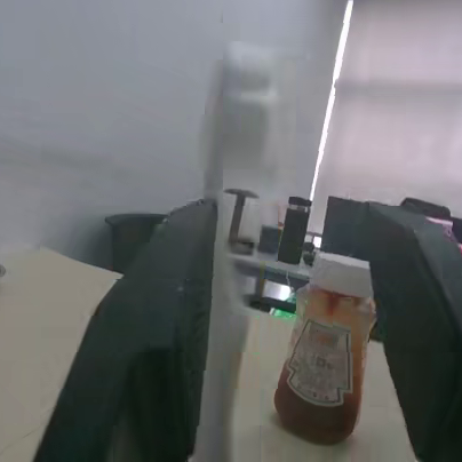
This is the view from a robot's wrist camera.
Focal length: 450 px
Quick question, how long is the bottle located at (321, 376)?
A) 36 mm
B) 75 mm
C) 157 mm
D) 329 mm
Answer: C
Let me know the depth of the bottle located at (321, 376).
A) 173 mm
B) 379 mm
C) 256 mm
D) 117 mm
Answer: B
